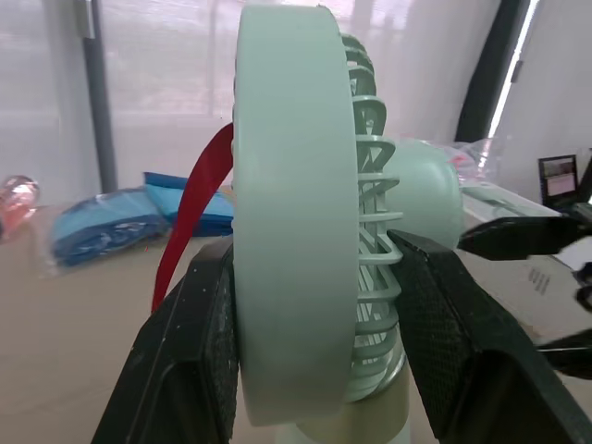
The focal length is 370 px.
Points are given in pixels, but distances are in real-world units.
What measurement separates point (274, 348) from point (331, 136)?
1.74 inches

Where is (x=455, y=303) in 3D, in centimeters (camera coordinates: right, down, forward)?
(2.8, 1.5, 6.3)

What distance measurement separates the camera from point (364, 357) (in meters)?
0.088

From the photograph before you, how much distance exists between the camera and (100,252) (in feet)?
1.351

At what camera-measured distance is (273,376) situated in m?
0.075

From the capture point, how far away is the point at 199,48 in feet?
2.269

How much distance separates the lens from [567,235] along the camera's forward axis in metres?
0.211

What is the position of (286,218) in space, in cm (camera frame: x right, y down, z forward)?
(-0.2, 0.0, 7.0)

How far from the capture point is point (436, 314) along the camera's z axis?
0.222 ft

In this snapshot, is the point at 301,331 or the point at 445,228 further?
the point at 445,228

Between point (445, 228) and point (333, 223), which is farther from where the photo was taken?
point (445, 228)

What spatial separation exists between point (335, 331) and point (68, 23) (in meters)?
0.694

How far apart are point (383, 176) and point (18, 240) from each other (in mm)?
519

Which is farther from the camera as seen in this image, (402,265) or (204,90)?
(204,90)

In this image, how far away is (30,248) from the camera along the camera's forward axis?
0.438 m

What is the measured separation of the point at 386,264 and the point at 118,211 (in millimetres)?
441

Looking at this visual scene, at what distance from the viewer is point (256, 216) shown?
70 millimetres

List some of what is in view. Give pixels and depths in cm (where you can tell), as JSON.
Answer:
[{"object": "bench", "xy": [55, 315]}, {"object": "pale green fan", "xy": [296, 185], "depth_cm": 7.1}]
